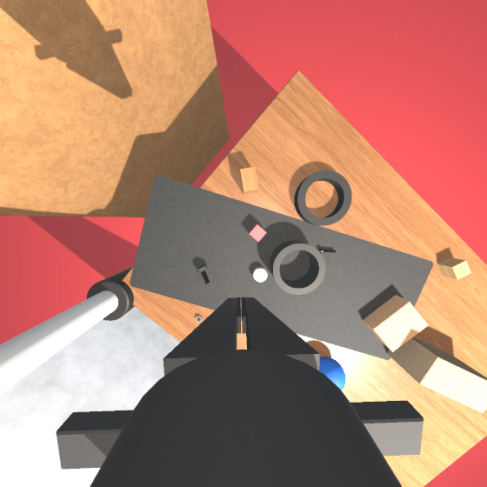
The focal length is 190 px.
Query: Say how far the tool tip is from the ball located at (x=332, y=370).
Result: 37.4 centimeters
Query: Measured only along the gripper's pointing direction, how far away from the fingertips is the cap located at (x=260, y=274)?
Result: 25.1 centimeters
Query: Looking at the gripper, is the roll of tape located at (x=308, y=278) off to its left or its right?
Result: Right
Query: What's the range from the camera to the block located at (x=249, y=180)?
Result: 34.2 centimeters
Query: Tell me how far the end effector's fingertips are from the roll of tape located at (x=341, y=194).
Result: 33.9 centimeters
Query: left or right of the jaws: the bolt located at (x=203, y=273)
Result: Left
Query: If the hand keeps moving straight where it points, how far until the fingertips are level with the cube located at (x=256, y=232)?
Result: 23.8 centimeters
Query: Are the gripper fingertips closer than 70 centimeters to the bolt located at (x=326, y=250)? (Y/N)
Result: Y
